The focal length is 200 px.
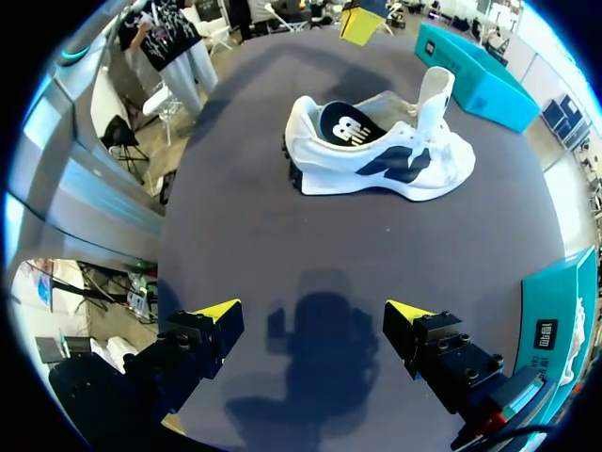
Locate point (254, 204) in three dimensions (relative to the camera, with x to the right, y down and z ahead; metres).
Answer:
(-0.085, -0.038, 0.272)

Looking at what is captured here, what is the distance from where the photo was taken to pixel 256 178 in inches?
11.21

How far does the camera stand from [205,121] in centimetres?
34.3

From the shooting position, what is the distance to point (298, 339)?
21.8cm

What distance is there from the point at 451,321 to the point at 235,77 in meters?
0.634

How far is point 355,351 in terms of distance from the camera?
208mm

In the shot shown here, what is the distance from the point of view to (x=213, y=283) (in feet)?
0.798

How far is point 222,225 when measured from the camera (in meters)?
0.267

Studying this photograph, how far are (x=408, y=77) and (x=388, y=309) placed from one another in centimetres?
55.2

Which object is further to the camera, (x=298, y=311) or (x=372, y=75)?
(x=372, y=75)

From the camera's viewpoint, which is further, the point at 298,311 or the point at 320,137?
the point at 298,311

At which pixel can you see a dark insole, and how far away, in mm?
(346,122), 202 mm

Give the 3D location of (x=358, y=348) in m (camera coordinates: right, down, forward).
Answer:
(0.055, 0.144, 0.209)

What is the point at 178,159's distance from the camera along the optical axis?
1301mm

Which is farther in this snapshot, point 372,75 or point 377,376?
point 372,75

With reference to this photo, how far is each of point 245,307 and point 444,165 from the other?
1.051 ft

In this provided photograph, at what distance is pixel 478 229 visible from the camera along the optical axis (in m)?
0.238

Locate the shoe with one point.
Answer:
(376, 155)

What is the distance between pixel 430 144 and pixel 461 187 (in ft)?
0.466
